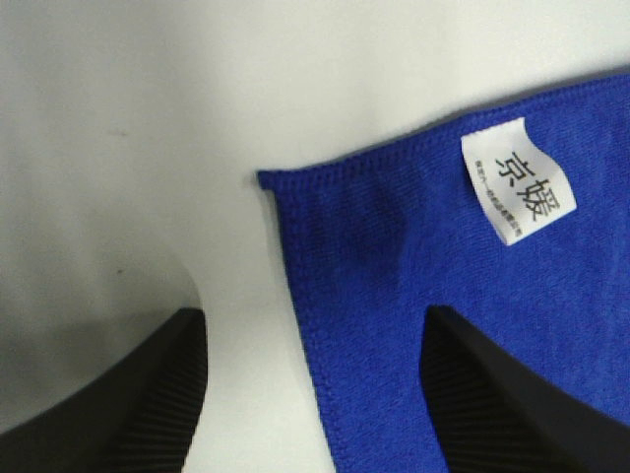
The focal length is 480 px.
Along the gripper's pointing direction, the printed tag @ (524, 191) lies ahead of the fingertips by 1.3 in.
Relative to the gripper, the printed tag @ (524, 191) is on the right.
